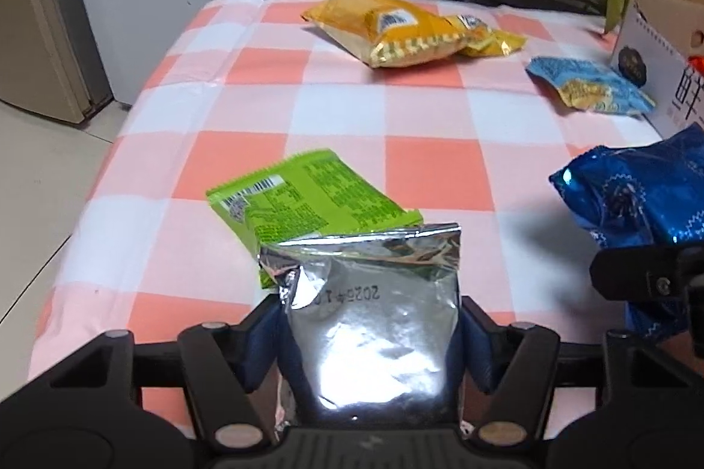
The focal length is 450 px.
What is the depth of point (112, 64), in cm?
65.8
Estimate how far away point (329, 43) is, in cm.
34.1
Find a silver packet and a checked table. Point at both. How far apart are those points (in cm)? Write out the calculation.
Silver packet: pixel (376, 312), depth: about 12.6 cm
Checked table: pixel (424, 180), depth: about 23.2 cm
Gap in the image plane: about 5.0 cm
Depth gap = 23.2 - 12.6 = 10.6 cm
Distance = sqrt(gap in the image plane^2 + depth gap^2) = sqrt(5.0^2 + 10.6^2) = 11.7 cm
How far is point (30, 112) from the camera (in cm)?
75.7
